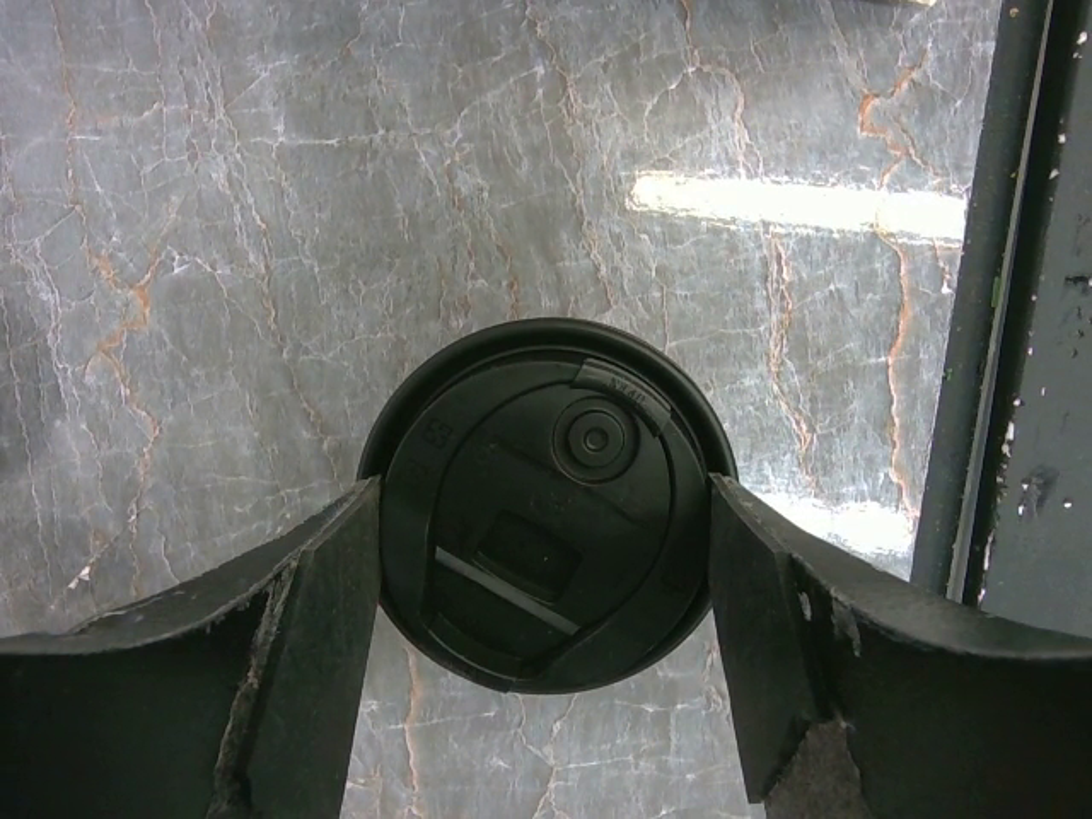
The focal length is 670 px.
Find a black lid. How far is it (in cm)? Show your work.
Location: (548, 451)
Endpoints: (521, 321), (585, 687)
Size in pixels = sqrt((585 - 521)^2 + (687 - 321)^2) = 372 px
Real size: about 8.2 cm
Distance from the camera = focal length * real size / size in pixels = 670 * 8.2 / 372 = 14.8 cm
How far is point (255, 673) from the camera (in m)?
0.080
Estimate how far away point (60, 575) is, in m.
0.263
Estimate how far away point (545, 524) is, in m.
0.143
